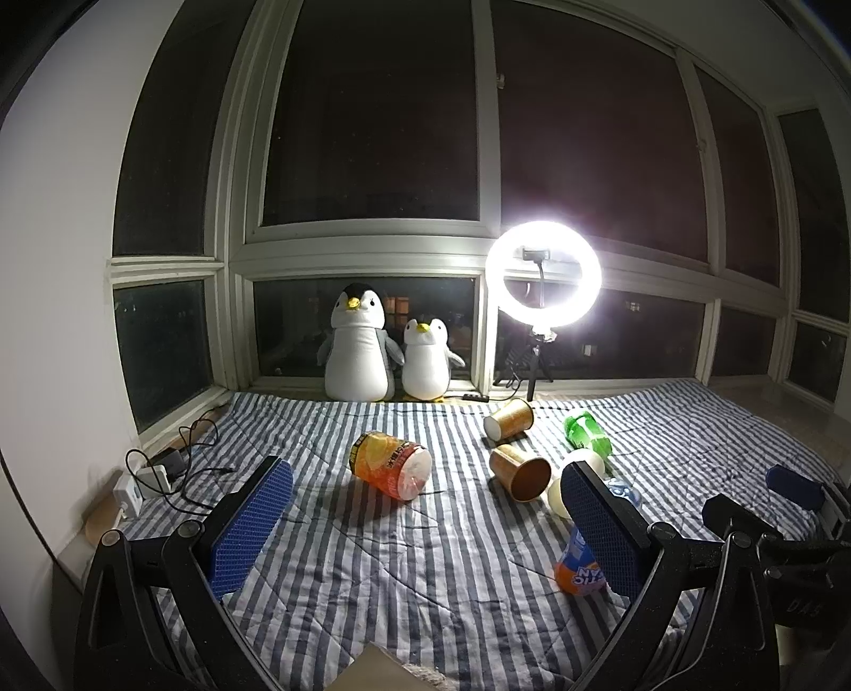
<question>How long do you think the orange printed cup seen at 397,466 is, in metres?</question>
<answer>0.121</answer>
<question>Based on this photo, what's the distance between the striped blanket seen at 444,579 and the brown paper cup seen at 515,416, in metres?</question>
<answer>0.374</answer>
